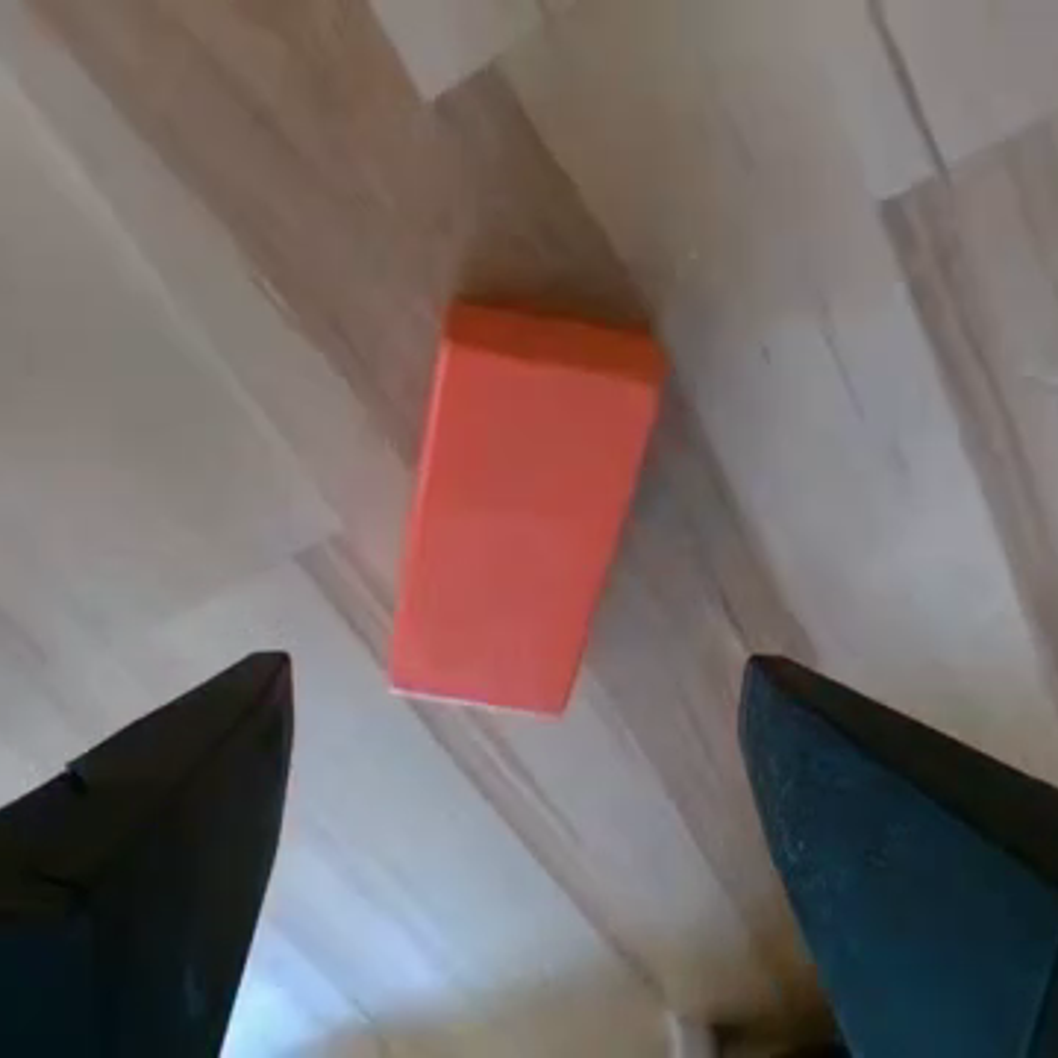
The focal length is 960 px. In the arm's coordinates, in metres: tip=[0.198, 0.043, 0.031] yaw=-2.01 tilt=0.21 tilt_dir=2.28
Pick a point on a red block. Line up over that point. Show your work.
Red block: at (527, 509)
Where the gripper would land: (538, 549)
Error right in the picture ≈ -0.002 m
Error up in the picture ≈ 0.007 m
Picture right, in the arm's axes = (cos(yaw), sin(yaw)) = (cos(-2.01), sin(-2.01)) = (-0.425, -0.905)
Picture up, in the arm's axes = (-sin(yaw), cos(yaw)) = (0.905, -0.425)
Move = error right × picture right + error up × picture up = -0.002 × (-0.425, -0.905) + 0.007 × (0.905, -0.425) = (0.007, -0.001) m
Goal = tip + move = (0.198, 0.043) + (0.007, -0.001) = (0.205, 0.042) m
Length of the move = √(0.007² + (-0.001)²) = 0.007 m
Lined up before moving (within 0.02 m)? 0.007 < 0.02, so yes
